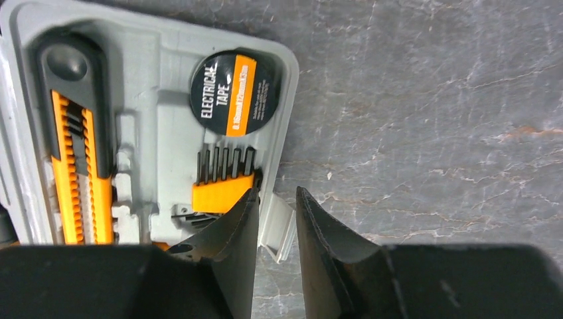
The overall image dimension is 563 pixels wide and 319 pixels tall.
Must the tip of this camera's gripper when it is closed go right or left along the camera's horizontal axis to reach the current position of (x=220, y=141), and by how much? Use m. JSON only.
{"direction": "left", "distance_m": 0.031}

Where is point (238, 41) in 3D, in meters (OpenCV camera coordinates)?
(-0.019, -0.052, 0.126)

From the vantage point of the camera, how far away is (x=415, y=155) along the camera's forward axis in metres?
0.20

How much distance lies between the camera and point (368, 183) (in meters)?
0.21

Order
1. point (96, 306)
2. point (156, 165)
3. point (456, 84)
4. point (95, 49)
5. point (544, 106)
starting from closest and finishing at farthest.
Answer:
point (96, 306) → point (95, 49) → point (156, 165) → point (456, 84) → point (544, 106)

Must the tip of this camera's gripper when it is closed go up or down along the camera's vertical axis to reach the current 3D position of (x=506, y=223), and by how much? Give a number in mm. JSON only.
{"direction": "down", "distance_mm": 41}

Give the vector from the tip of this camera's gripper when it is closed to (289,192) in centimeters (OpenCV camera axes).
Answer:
(0.7, 0.5, 5.1)

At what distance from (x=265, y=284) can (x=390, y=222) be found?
117mm

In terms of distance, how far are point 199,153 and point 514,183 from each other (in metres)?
0.25

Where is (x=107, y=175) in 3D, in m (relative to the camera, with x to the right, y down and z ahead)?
(-0.090, 0.008, 0.149)

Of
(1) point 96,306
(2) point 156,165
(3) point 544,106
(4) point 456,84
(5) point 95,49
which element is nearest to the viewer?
(1) point 96,306

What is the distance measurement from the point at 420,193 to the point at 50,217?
243 millimetres

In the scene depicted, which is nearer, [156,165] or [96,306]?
[96,306]

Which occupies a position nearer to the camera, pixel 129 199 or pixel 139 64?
pixel 139 64

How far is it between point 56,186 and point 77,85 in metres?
0.06

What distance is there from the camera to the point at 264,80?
14.1cm

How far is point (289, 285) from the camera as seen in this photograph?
0.822ft

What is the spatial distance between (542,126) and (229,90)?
23.0 cm

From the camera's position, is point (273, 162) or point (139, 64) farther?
point (273, 162)

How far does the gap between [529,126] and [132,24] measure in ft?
0.86

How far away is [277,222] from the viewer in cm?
17.1

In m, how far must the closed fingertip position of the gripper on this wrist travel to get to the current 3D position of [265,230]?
0.04

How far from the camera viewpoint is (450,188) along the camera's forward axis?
0.740ft

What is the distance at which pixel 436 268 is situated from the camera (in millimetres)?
32

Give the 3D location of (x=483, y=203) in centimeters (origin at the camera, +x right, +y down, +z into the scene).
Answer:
(17.3, 3.6, 24.1)

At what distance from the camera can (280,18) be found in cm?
14.5

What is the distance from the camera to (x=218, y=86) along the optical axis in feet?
0.45
